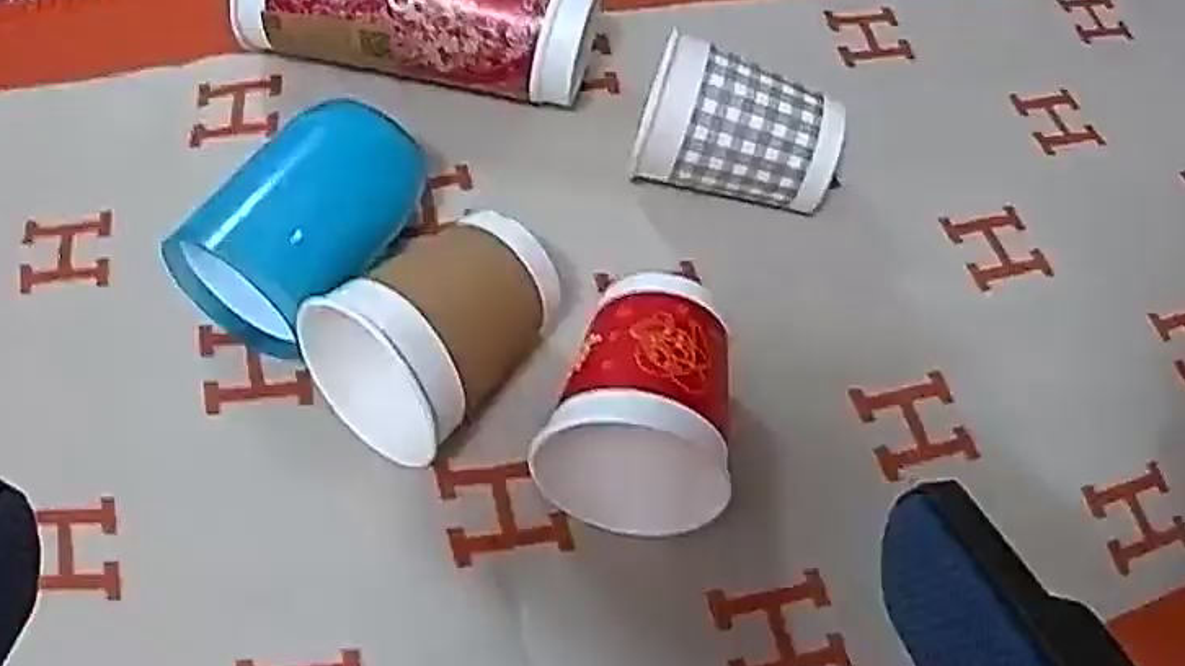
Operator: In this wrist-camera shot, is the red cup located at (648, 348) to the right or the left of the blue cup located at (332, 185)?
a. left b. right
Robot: b.
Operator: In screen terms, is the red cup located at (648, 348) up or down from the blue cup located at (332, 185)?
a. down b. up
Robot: a.
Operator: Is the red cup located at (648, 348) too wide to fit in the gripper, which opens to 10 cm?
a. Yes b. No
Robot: b.
